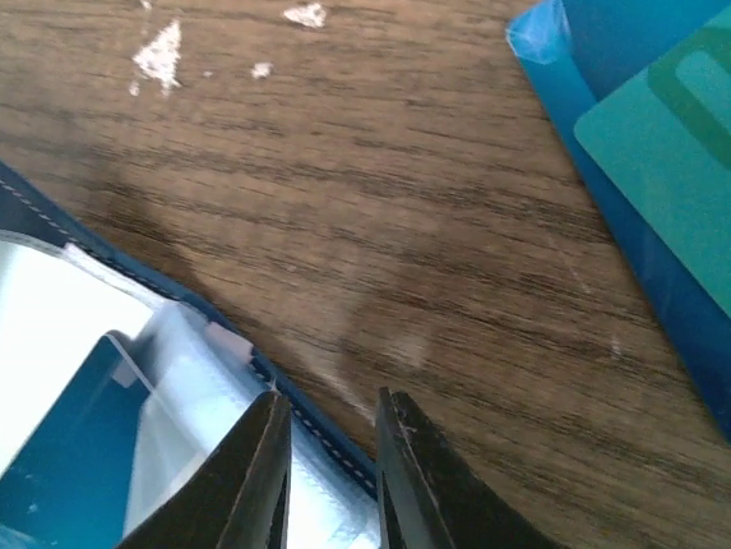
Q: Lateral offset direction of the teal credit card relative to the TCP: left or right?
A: right
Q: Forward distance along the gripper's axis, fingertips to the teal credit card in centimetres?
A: 1.3 cm
